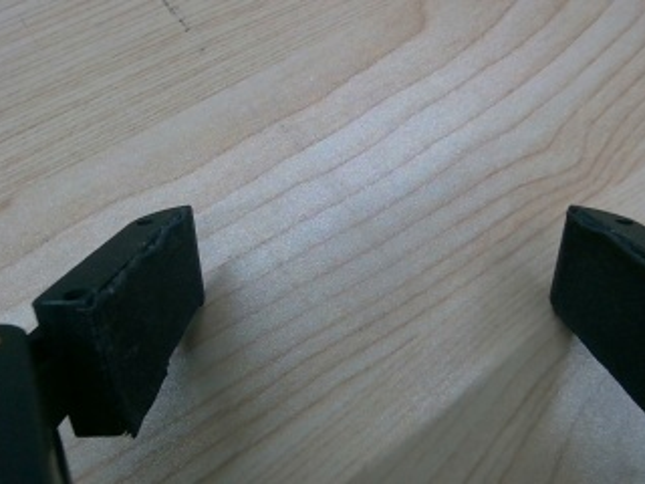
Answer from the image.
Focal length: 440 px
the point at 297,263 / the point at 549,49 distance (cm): 10
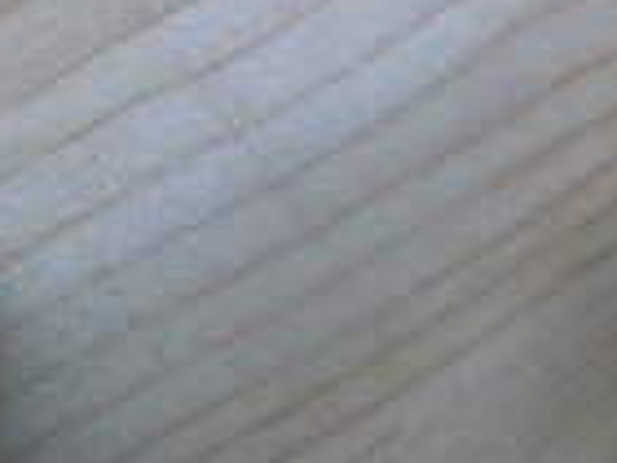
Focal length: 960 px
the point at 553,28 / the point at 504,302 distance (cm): 4
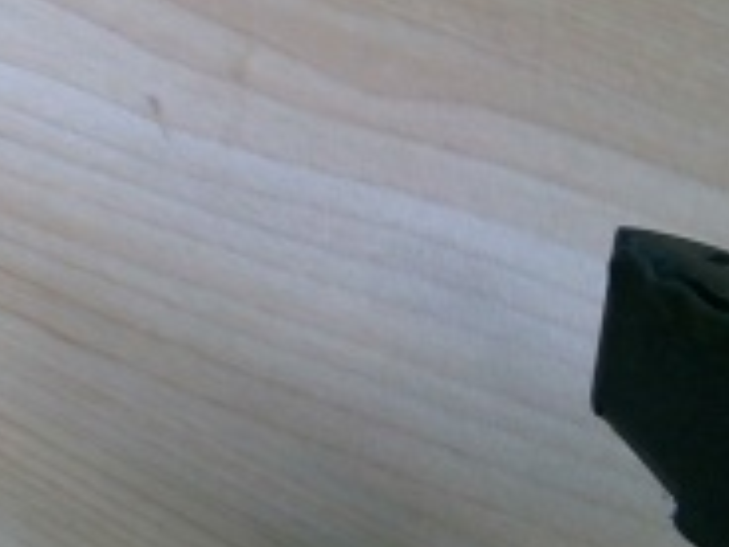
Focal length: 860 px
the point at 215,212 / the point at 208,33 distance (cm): 4
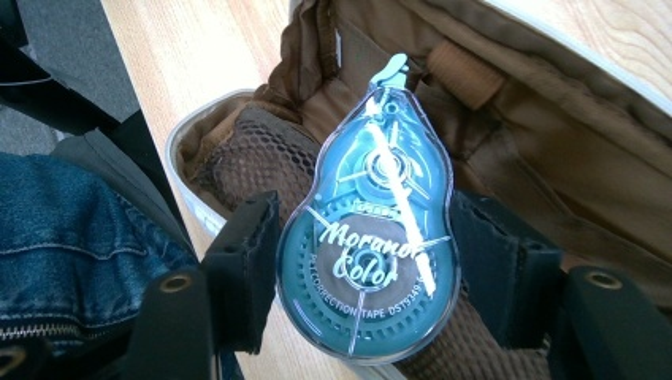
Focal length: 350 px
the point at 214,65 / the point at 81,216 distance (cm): 15
